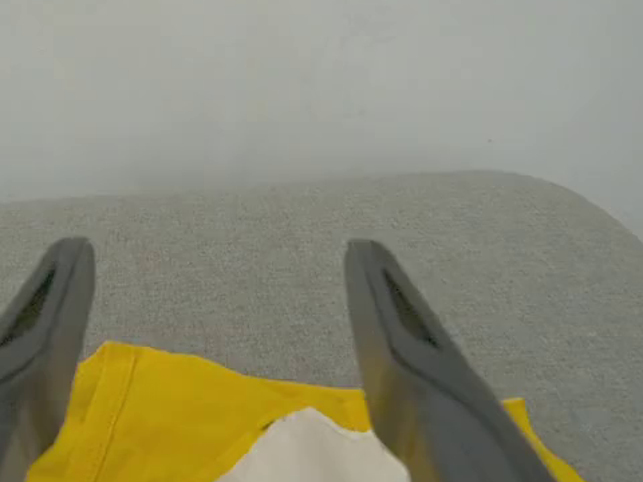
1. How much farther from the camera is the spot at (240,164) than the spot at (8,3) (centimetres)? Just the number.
12.6
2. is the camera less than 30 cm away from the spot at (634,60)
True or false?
False
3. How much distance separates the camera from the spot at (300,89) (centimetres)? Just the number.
48.6
